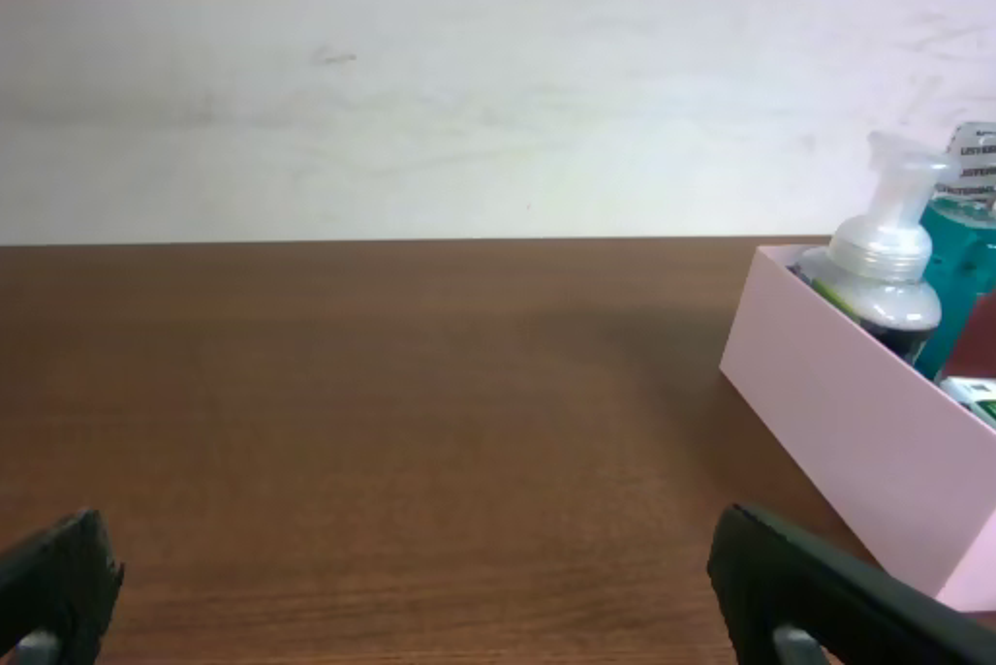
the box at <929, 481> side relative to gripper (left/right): right
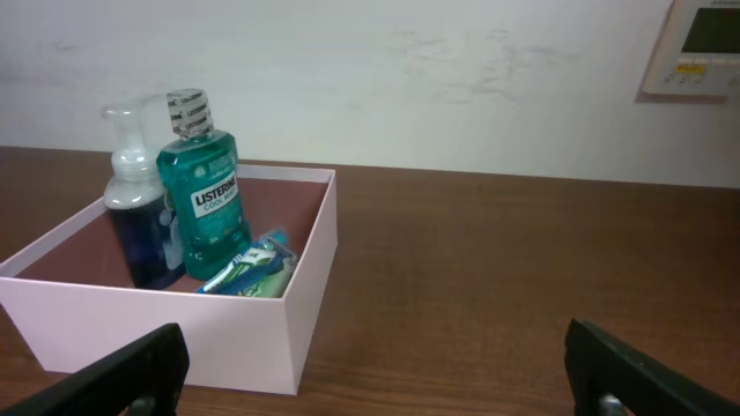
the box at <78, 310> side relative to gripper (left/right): left
